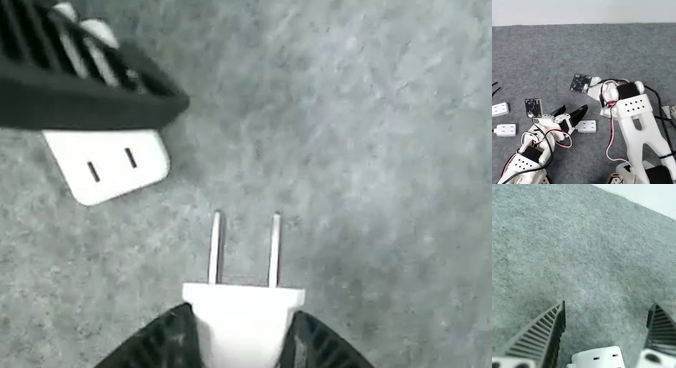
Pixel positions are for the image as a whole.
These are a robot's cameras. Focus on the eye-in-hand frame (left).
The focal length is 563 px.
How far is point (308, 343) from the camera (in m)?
0.11
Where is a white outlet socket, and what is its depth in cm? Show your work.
Pixel: (107, 166)
Endpoints: (62, 171), (159, 135)
Size in the image = sqrt((159 - 62)^2 + (171 - 135)^2) = 103 px
Physical size: about 3.1 cm
Distance = focal length * physical size / size in the image = 563 * 3.1 / 103 = 16.9 cm
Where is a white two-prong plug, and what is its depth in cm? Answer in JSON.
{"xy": [241, 308], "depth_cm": 11.5}
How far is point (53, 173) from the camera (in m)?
0.19
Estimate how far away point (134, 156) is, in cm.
17.1
